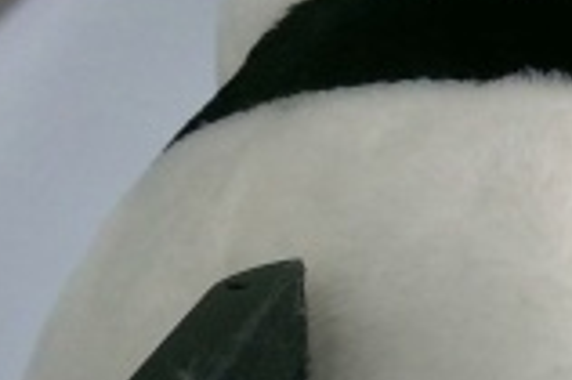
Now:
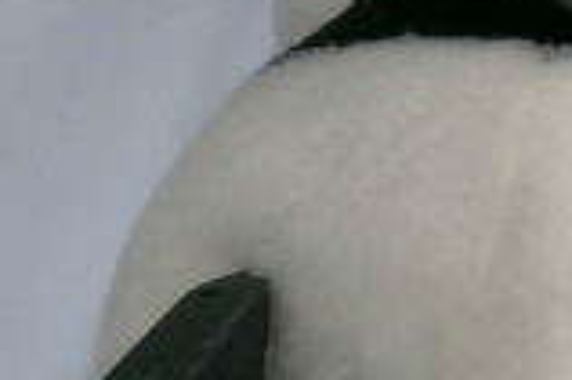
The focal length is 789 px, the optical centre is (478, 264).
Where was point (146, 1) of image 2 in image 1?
[175, 30]
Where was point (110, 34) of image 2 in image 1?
[142, 63]
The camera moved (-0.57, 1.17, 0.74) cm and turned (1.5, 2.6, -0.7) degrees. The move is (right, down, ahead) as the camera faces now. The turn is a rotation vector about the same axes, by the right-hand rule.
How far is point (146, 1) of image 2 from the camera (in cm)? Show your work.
Same point in image 1: (175, 30)
Lens distortion: small
Corrected for the turn = (175, 30) rotated by (-1.5, -2.6, 0.7) degrees = (138, 44)
Shift in y = 44 − 1 = 43 px
Pixels from centre = 44 − 264 = -220 px
Depth = (focal length × move down − pixels from centre × move ahead) / shift = (789 × 1.17 − (-220) × 0.74) / 43 = (923.13 − (-162.8)) / 43 = 1085.93 / 43 = 25.3 cm
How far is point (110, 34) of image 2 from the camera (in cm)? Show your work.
Same point in image 1: (142, 63)
Lens distortion: small
Corrected for the turn = (142, 63) rotated by (-1.5, -2.6, 0.7) degrees = (104, 77)
Shift in y = 77 − 34 = 43 px
Pixels from centre = 77 − 264 = -187 px
Depth = (focal length × move down − pixels from centre × move ahead) / shift = (789 × 1.17 − (-187) × 0.74) / 43 = (923.13 − (-138.38)) / 43 = 1061.51 / 43 = 24.7 cm
